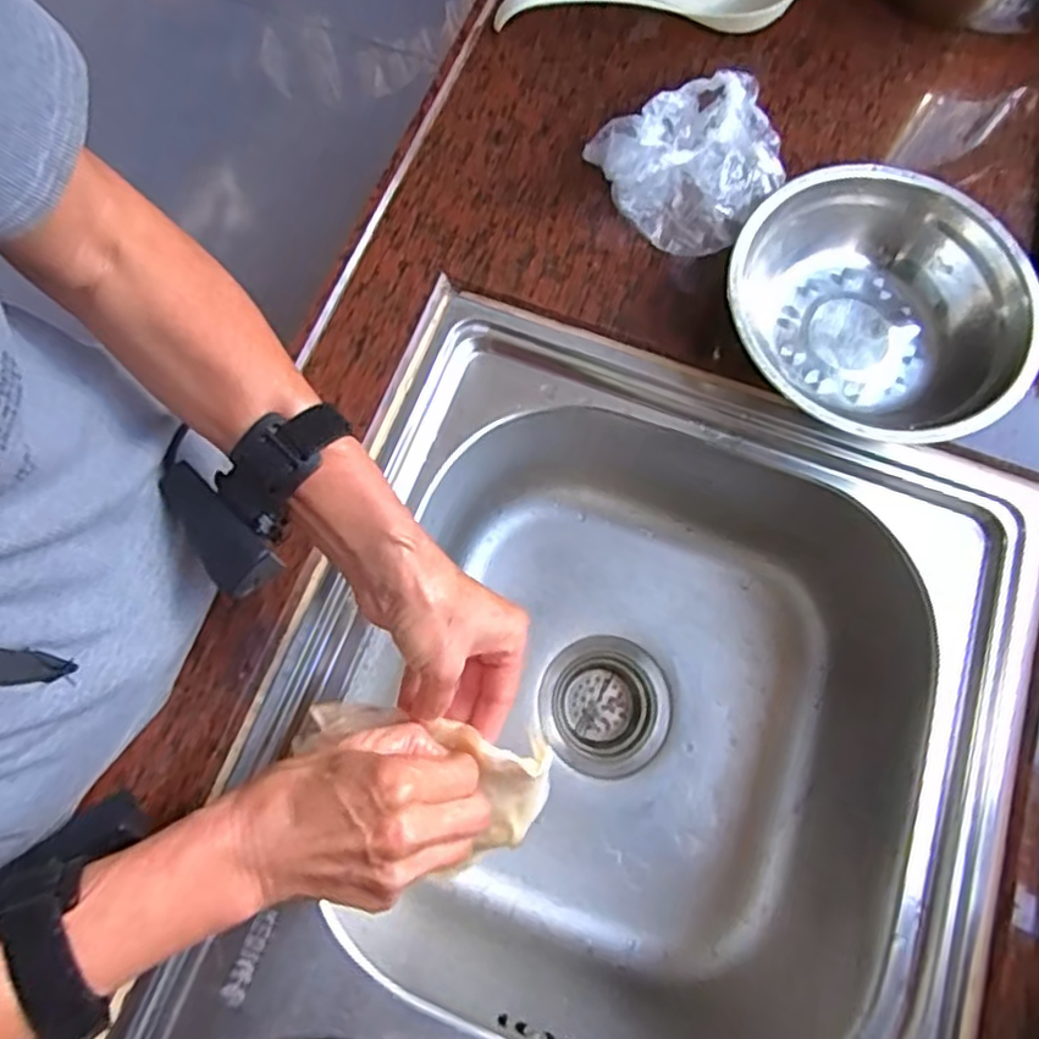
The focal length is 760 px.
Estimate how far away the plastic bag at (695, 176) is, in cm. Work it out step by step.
Endpoints: (619, 212), (772, 126)
Actual size: about 12.1 cm
Size in pixels = sqrt((772 - 619)^2 + (212 - 126)^2) = 176 px
Distance = focal length * actual size / size in pixels = 760 * 12.1 / 176 = 52.2 cm
